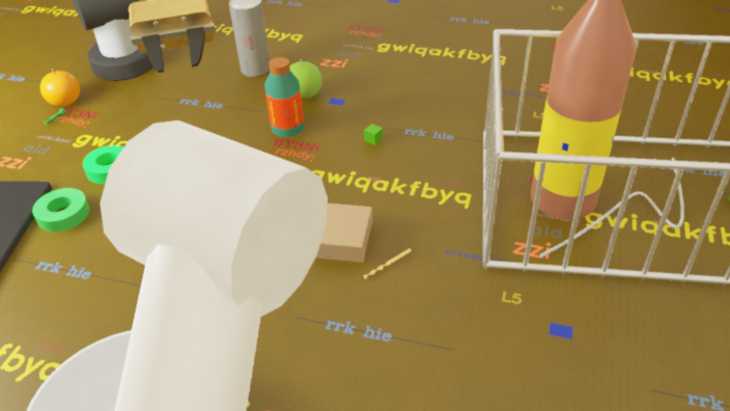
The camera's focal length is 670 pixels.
Relative to the camera, the can @ column 250, row 34 sits at a depth of 1.121 m.
The range from the camera to the bottle @ column 585, row 97 is 0.757 m.
The 3D distance between the bottle @ column 585, row 97 and the can @ column 250, row 34 comes to 0.595 m.
The Euclidean distance from pixel column 89, row 374 to pixel column 45, row 31 measures 0.898 m.
The camera's distance to pixel column 89, row 374 comes out to 0.699 m.
Between pixel column 45, row 31 and pixel column 56, row 164, the one more in the foreground is pixel column 56, row 164.
The Euclidean distance from pixel column 419, row 91 to pixel column 198, row 51 measures 0.432 m.
